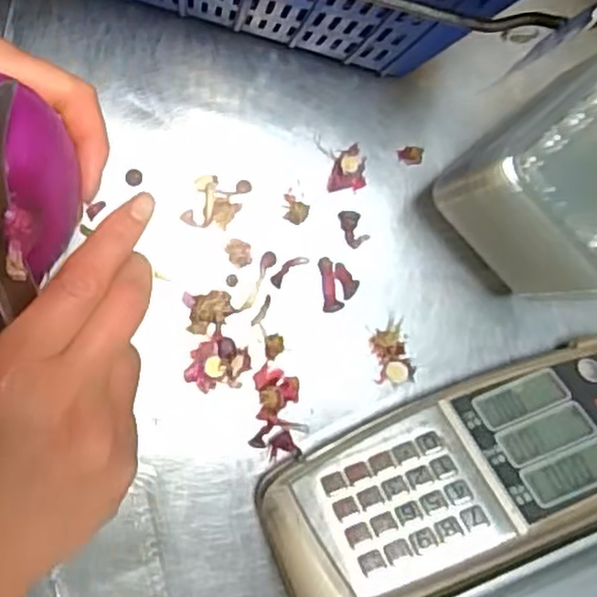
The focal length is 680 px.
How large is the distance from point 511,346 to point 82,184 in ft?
1.600

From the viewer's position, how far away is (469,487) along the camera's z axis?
23.23 inches

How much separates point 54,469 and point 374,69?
0.500 m

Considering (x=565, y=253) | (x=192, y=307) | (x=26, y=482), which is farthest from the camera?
(x=192, y=307)

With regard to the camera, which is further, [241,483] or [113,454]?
[241,483]

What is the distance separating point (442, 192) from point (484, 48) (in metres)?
0.181

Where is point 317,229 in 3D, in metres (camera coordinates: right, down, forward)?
(0.013, -0.066, 0.632)

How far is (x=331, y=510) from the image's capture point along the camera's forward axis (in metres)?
0.584

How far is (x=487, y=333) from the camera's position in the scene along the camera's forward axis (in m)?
0.666

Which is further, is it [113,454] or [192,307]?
[192,307]

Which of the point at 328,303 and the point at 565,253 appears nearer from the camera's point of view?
the point at 565,253

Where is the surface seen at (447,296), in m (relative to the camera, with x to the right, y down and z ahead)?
(0.126, -0.009, 0.659)

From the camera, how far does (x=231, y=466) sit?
2.015ft

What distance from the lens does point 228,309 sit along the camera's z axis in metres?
0.608

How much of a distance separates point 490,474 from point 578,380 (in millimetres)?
109

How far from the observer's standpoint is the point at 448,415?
2.021 ft

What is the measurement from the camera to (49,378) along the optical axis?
0.235 metres

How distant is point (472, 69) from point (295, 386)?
34.5 cm

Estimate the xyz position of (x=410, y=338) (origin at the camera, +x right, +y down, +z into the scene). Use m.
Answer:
(0.092, 0.028, 0.651)

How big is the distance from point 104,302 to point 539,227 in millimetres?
364

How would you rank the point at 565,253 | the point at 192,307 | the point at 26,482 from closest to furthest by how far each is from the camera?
1. the point at 26,482
2. the point at 565,253
3. the point at 192,307

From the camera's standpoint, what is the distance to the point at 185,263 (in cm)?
60.4

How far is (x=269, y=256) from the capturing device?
62.2 centimetres
